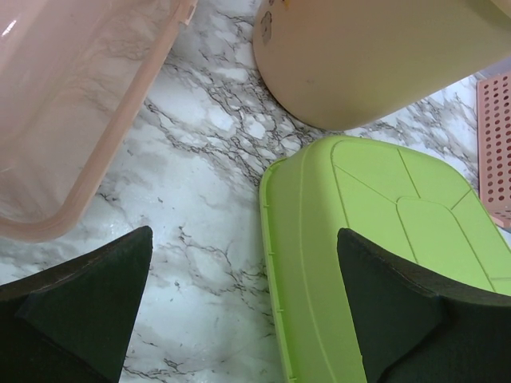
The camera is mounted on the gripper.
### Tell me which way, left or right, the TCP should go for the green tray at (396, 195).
Right.

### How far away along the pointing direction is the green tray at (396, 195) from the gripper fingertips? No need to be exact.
11 cm.

